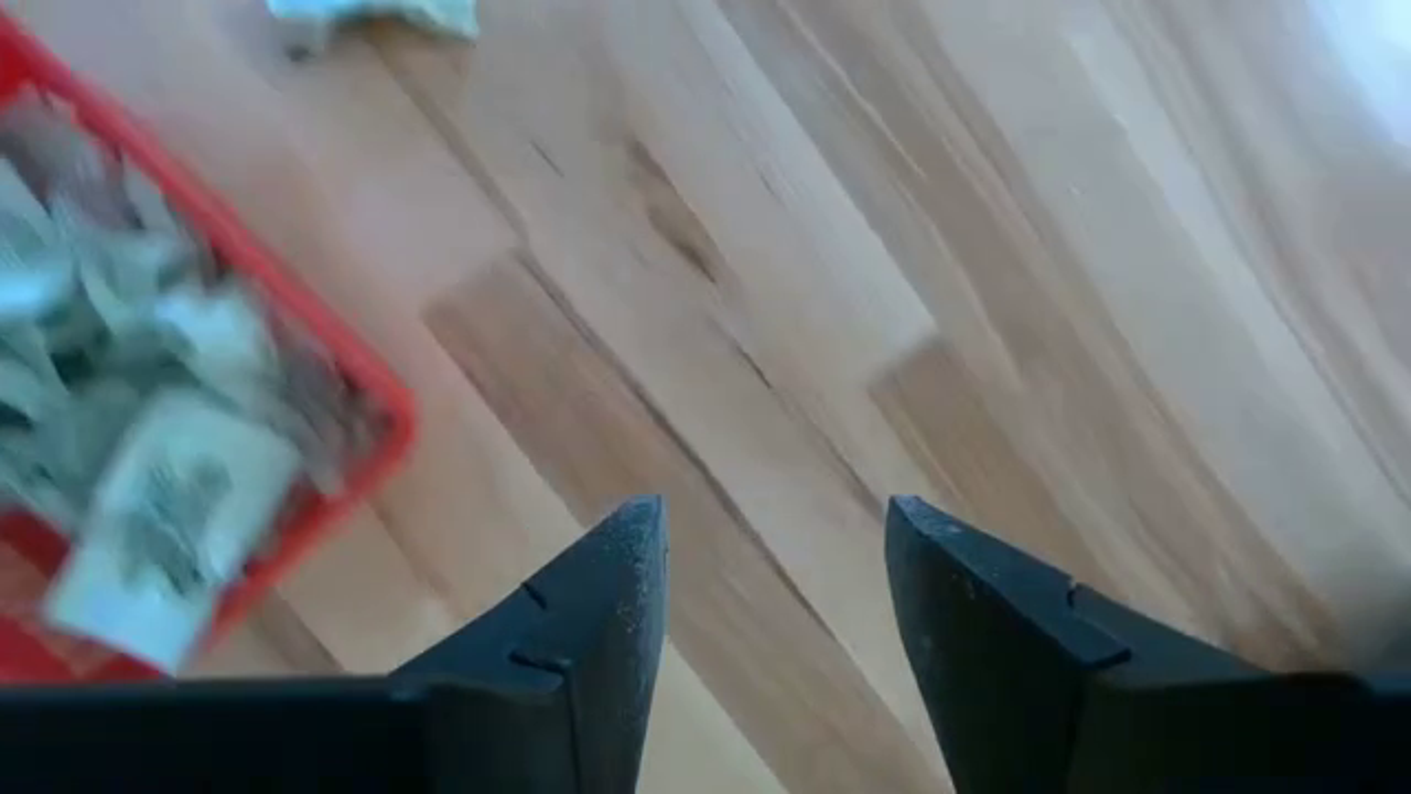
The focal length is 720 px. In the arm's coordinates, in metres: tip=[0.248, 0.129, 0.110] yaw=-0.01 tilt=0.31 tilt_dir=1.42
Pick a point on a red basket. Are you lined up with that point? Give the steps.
Red basket: at (40, 653)
Spot straight below the gripper: (735, 438)
Error right in the picture ≈ -0.173 m
Error up in the picture ≈ -0.046 m
Picture right, in the arm's axes = (cos(yaw), sin(yaw)) = (cos(-0.01), sin(-0.01)) = (1.000, -0.010)
Picture up, in the arm's axes = (-sin(yaw), cos(yaw)) = (0.010, 1.000)
Move = error right × picture right + error up × picture up = -0.173 × (1.000, -0.010) + (-0.046) × (0.010, 1.000) = (-0.173, -0.044) m
Target = tip + move = (0.248, 0.129) + (-0.173, -0.044) = (0.075, 0.085) m
Length of the move = √((-0.173)² + (-0.044)²) = 0.179 m
Lined up (within 0.02 m)? 0.179 ≥ 0.02, so no
